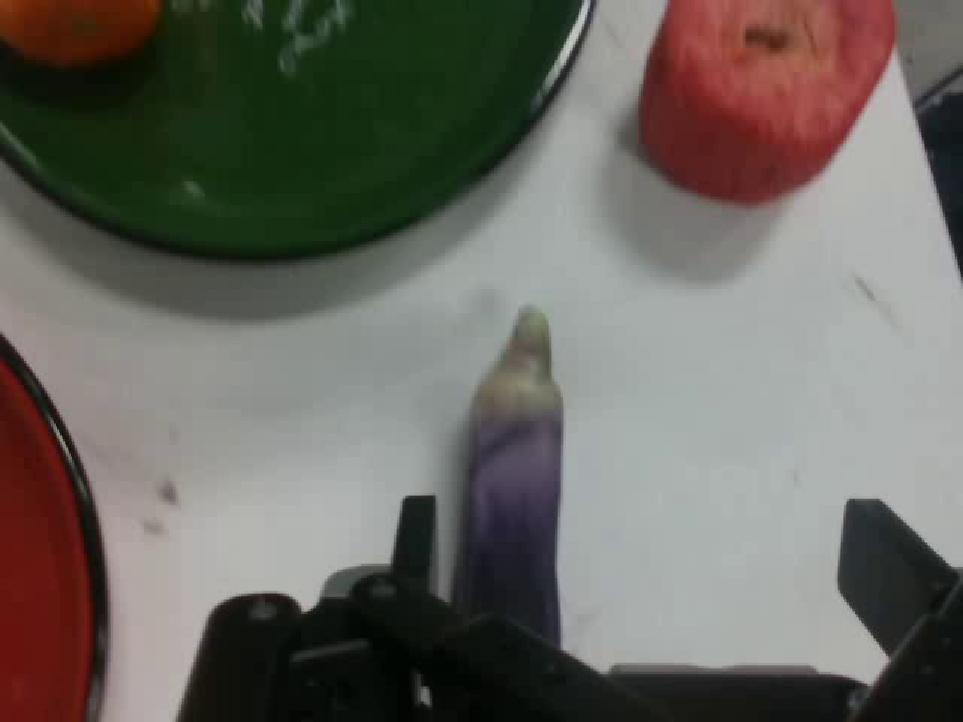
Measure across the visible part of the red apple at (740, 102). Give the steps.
Physical size ≈ 6.7 cm
Edges: (640, 102), (865, 102)
Size in pixels = 865 - 640 = 225 px
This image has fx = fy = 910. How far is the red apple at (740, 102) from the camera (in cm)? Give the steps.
Distance from the camera = focal length * physical size / size in pixels = 910 * 6.7 / 225 = 27.1 cm
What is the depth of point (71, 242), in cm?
31.2
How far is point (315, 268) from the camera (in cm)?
31.0
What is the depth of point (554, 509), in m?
0.268
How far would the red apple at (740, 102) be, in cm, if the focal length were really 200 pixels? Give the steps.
Distance from the camera = focal length * physical size / size in pixels = 200 * 6.7 / 225 = 6.0 cm
